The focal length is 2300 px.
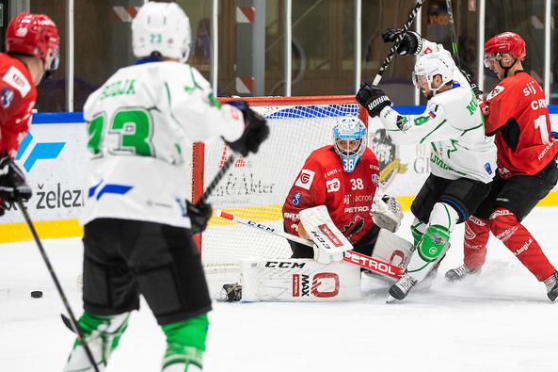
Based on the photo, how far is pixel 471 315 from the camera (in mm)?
9881

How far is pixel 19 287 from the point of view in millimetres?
10929

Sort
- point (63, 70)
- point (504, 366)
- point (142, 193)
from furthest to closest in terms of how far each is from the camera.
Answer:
point (63, 70)
point (504, 366)
point (142, 193)

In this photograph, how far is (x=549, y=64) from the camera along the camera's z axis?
73.3ft

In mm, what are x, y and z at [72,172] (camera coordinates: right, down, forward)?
(-1252, -80, 13954)

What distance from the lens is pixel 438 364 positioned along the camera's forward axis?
799 cm

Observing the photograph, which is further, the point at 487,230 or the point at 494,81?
the point at 494,81

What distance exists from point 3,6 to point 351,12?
4738mm

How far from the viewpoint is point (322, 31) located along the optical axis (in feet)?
67.7

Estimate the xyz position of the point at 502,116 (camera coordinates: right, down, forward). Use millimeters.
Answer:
(1017, -316, 10430)

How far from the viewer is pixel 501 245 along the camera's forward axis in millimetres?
13835

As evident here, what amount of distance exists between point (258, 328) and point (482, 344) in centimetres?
98

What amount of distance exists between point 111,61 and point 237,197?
270 inches

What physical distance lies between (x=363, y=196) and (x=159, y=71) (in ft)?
16.8

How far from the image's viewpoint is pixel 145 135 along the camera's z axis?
18.5 feet

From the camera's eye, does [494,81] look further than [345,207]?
Yes

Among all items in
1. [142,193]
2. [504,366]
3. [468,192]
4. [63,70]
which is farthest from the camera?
[63,70]

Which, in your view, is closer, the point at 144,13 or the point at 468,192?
the point at 144,13

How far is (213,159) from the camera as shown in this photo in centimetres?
1145

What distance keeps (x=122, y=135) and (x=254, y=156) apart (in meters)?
6.32

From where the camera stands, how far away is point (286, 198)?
11.0 metres

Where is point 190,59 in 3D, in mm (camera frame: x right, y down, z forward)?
(-734, -1046, 19049)

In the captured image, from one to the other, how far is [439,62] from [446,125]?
277mm
